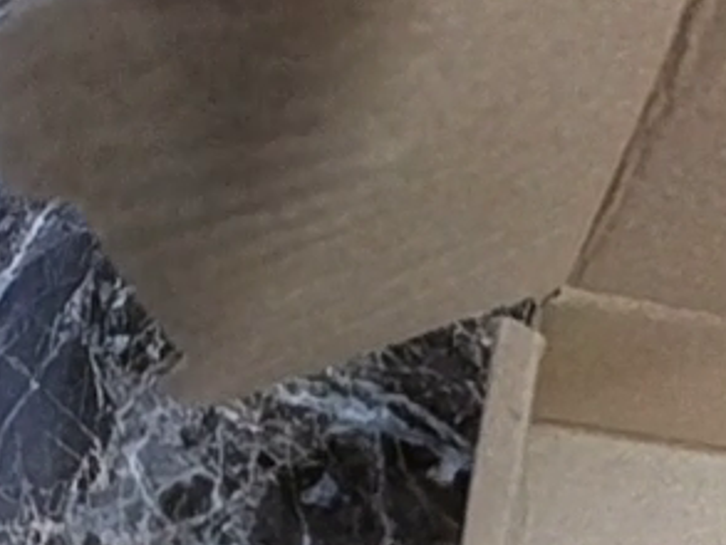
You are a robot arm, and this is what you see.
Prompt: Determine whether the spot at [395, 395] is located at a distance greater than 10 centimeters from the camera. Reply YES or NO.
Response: YES

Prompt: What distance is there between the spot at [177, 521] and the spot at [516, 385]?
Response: 7.3 centimeters

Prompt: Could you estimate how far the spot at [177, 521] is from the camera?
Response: 14.8 centimeters

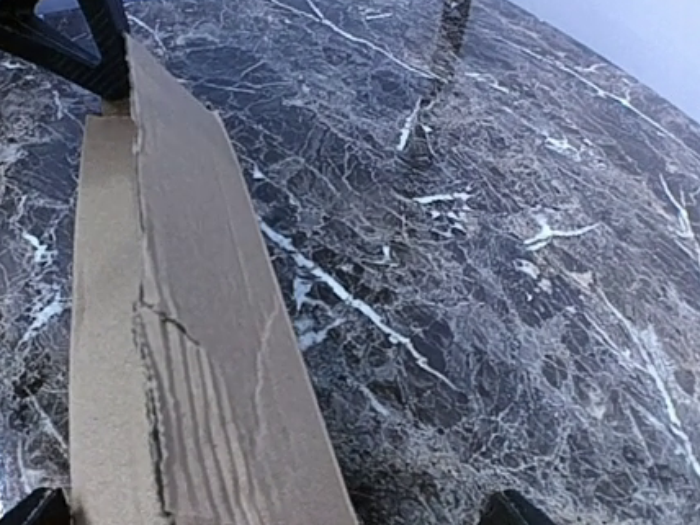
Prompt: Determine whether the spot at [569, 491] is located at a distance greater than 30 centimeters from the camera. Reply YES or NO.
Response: NO

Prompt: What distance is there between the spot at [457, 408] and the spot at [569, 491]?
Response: 6.3 centimeters

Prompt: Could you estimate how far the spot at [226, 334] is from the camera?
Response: 11.0 centimeters

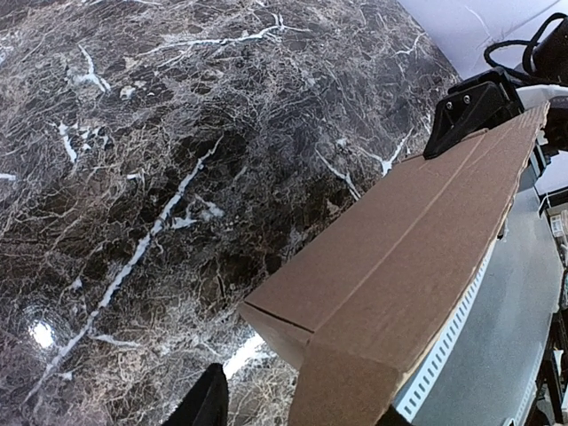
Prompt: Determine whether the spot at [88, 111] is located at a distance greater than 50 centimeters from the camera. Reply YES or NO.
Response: NO

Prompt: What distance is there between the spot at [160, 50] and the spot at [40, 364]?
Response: 29.8 centimeters

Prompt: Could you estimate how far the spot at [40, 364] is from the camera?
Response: 15.8 centimeters

